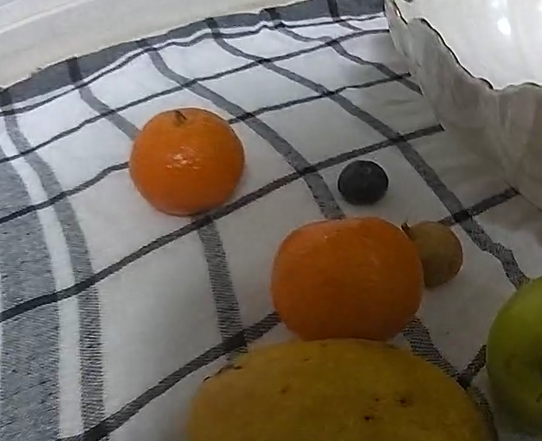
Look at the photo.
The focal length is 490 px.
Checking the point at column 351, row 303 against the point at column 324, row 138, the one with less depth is the point at column 351, row 303.
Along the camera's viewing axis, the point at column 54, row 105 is 300 mm out.
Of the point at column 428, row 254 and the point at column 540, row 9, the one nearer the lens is the point at column 428, row 254.
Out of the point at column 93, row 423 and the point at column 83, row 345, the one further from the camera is the point at column 83, row 345.
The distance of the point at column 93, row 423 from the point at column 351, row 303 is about 87 mm.
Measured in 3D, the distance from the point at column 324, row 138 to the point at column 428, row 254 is 103 mm.
